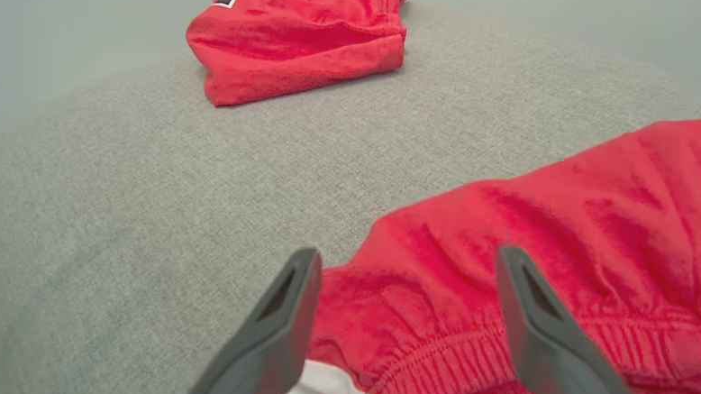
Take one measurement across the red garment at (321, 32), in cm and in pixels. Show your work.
True size ≈ 16.9 cm
Endpoints: (186, 32), (405, 32)
Size in pixels = 405 - 186 = 219 px
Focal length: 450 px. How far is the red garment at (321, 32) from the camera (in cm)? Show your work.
Distance = focal length · true size / size in pixels = 450 · 16.9 / 219 = 34.7 cm
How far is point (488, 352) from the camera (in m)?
0.129
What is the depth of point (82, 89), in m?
0.379
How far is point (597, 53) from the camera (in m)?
0.373
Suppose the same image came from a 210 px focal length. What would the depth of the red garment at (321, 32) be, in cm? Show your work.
Distance = focal length · true size / size in pixels = 210 · 16.9 / 219 = 16.2 cm
